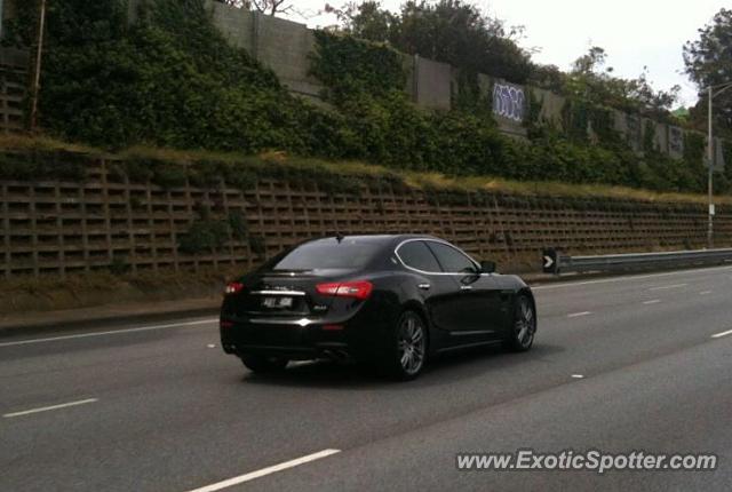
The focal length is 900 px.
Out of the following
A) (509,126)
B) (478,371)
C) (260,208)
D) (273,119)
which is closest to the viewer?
(478,371)

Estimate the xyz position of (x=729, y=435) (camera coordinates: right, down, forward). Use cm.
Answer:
(290, 151, 721)

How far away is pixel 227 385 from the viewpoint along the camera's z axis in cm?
931

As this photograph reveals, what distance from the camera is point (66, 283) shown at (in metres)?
17.1

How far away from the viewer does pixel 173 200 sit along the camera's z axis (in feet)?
66.7

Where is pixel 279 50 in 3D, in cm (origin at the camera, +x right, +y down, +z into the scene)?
(-283, -639, 2961)

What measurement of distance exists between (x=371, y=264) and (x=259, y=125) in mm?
17951

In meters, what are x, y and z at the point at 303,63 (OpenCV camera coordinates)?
(-2.12, -6.20, 30.67)

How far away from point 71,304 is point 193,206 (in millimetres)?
4658

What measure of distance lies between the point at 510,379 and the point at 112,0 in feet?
54.8

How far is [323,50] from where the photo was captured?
103 feet

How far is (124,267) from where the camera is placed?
1848 cm

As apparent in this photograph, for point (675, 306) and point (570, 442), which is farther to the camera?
point (675, 306)

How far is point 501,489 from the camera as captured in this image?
5723mm

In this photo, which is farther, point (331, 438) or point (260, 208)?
point (260, 208)

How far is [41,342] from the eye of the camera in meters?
13.4

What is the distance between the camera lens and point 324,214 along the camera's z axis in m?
24.8

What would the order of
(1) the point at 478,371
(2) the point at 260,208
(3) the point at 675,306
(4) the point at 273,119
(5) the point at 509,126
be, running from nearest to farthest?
(1) the point at 478,371, (3) the point at 675,306, (2) the point at 260,208, (4) the point at 273,119, (5) the point at 509,126

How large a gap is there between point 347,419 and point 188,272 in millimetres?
12848

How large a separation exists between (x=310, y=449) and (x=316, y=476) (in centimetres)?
72

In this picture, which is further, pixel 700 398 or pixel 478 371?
pixel 478 371

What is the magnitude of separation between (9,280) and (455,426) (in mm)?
11387

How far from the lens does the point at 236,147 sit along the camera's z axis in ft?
84.3
